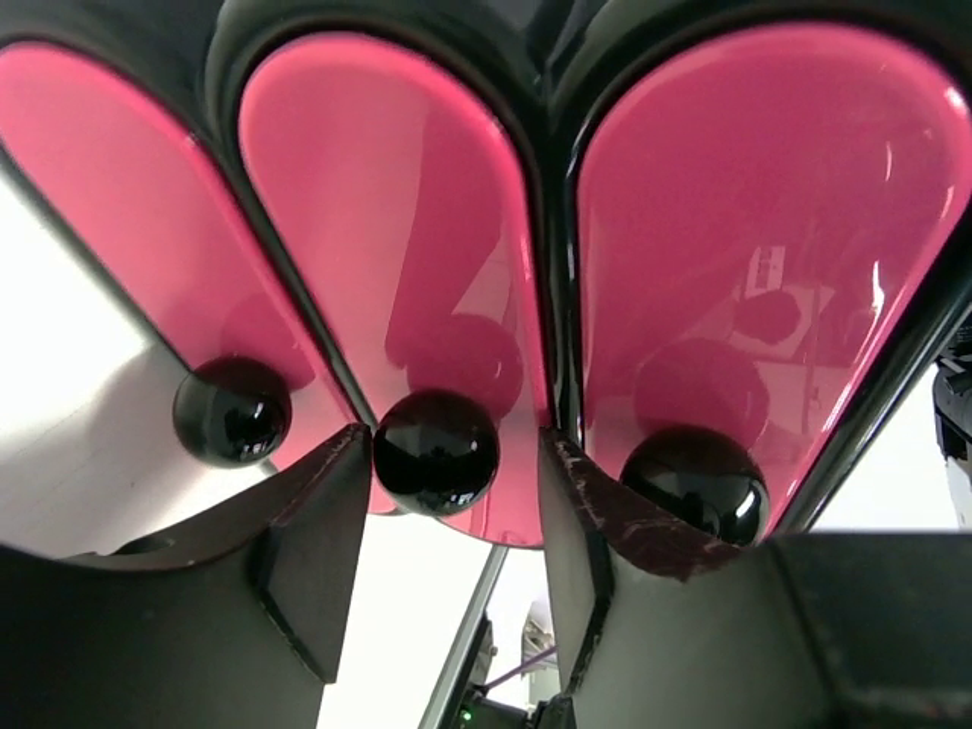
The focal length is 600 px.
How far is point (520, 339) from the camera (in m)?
0.116
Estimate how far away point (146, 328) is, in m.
0.167
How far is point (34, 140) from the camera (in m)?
0.119
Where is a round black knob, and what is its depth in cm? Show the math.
Location: (436, 441)
Edge pixels: (374, 453), (498, 453)
Span in the image = 498 − 374 = 124 px
Physical span ≈ 2.9 cm
Distance from the camera = focal length × physical span / span in the image = 600 × 2.9 / 124 = 14.0 cm
